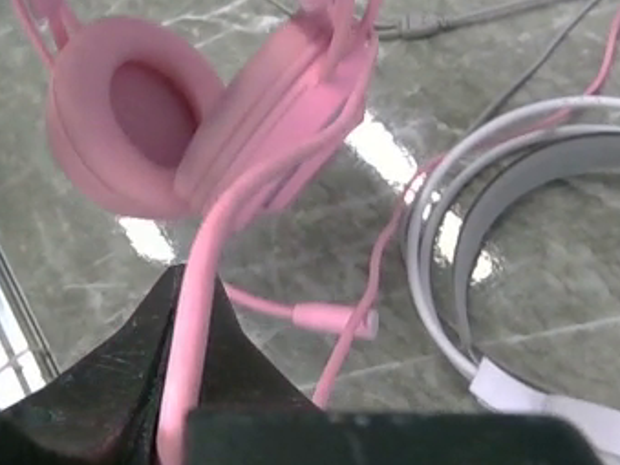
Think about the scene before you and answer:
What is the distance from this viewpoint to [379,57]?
494mm

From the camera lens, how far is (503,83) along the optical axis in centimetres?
47.1

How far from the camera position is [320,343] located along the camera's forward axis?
0.458 metres

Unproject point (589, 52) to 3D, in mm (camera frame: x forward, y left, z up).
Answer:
(464, -173, 112)

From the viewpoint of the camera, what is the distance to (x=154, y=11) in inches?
21.49

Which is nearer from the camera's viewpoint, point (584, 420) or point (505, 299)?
point (584, 420)

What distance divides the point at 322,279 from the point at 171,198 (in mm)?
166

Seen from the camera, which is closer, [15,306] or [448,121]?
[448,121]

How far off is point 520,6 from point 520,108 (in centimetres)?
9.5

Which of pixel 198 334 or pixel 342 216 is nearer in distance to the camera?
pixel 198 334

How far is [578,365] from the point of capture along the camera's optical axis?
424mm

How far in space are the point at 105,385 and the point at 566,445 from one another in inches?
2.35

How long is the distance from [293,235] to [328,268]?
32 millimetres

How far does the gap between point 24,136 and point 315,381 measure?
0.299 metres

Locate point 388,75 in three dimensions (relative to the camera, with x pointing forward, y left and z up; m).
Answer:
(0.490, -0.052, 0.106)

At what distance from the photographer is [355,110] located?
288mm

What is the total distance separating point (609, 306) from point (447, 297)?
0.088m

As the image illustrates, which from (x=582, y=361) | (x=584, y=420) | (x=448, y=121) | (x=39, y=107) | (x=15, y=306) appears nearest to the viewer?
(x=584, y=420)

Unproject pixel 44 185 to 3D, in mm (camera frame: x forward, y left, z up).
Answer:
(532, 204, 35)

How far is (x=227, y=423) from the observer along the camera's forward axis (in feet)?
0.111

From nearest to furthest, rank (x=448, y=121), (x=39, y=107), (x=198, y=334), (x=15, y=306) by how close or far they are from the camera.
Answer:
(x=198, y=334), (x=448, y=121), (x=15, y=306), (x=39, y=107)

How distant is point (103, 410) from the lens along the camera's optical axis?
0.074 meters

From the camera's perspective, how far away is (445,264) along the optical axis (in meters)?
0.453
